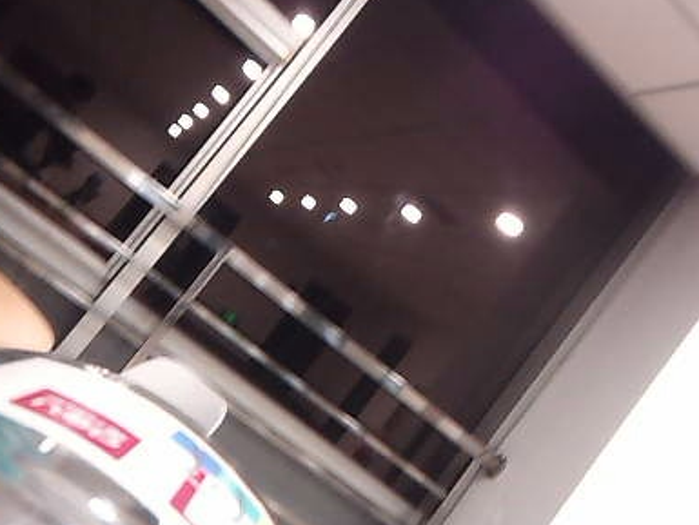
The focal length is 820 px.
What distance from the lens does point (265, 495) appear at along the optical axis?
3074mm

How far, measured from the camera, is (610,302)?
314.1 cm

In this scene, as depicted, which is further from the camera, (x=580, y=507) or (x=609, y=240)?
(x=609, y=240)

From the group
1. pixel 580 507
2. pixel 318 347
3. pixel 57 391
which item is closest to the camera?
pixel 57 391

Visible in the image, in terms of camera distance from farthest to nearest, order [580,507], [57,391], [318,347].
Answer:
1. [318,347]
2. [580,507]
3. [57,391]

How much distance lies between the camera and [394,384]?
123.37 inches

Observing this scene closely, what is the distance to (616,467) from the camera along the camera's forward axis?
2726 mm

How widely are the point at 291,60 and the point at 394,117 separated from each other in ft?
1.42

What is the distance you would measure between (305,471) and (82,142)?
1426mm

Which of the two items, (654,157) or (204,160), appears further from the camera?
(654,157)

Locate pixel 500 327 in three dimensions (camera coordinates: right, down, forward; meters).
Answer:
(0.599, 0.260, 3.260)

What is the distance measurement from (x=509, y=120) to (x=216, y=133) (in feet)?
3.65

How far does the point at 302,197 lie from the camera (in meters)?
2.98

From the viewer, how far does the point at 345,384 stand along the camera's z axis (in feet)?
10.17

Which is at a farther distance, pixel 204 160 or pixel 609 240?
pixel 609 240

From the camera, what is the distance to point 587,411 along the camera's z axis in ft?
9.50

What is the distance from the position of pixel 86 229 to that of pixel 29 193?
8.16 inches

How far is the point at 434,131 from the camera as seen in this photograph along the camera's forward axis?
3.09m

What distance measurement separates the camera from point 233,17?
111.41 inches

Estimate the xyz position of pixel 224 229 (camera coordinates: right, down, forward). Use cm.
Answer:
(-43.9, -11.4, 290.9)

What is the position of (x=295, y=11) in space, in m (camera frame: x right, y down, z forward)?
(-0.188, -0.869, 2.911)

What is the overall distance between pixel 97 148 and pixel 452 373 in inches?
61.16

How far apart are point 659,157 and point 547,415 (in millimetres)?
1057
